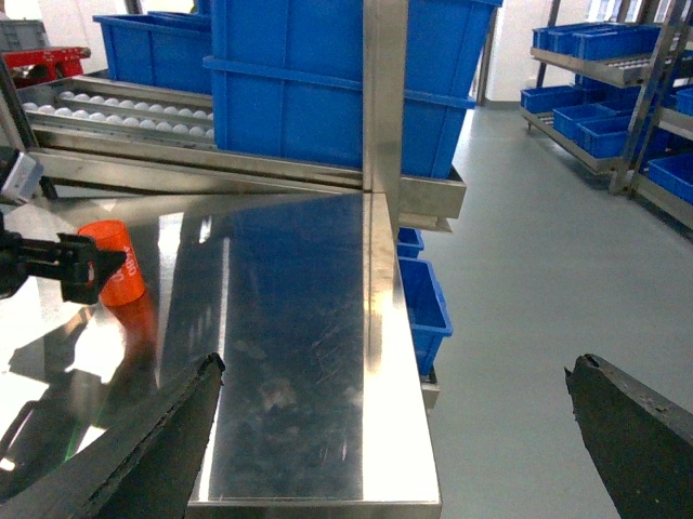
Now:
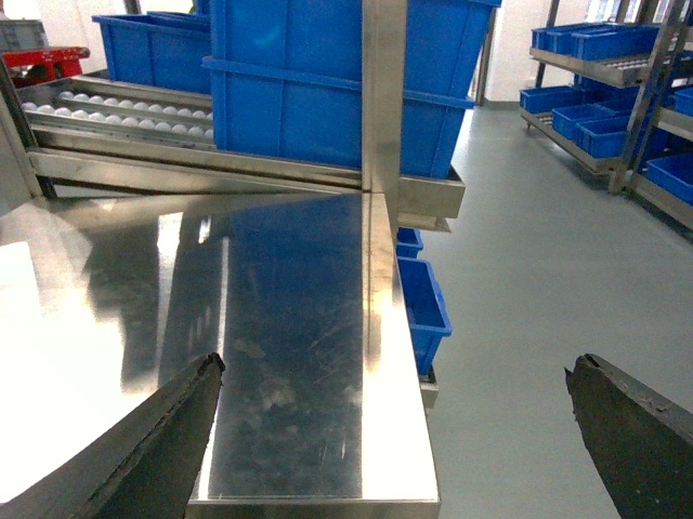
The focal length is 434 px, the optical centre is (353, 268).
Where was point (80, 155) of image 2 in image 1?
[81, 155]
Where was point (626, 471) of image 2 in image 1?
on the gripper
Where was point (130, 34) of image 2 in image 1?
[131, 33]
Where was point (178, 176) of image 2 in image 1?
[178, 176]
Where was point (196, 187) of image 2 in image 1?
[197, 187]
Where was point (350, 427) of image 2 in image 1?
[351, 428]
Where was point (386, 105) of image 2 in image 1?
[386, 105]
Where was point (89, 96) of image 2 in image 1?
[90, 96]
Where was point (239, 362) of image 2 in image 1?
[240, 363]
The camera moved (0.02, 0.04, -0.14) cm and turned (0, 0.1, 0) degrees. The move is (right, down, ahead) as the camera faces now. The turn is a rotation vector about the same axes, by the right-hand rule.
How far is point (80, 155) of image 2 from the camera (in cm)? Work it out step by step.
Match in image 1: (81, 155)
Lens distortion: small
Without the rotation = (81, 155) rotated by (0, -0.1, 0) degrees = (80, 155)
Shift in x = 80 - 80 = 0 px, too small to triangulate
Depth ≈ 75.4 cm
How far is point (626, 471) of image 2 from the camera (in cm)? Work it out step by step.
Match in image 1: it moves with the camera, so can't triangulate
Depth ≈ 8.4 cm
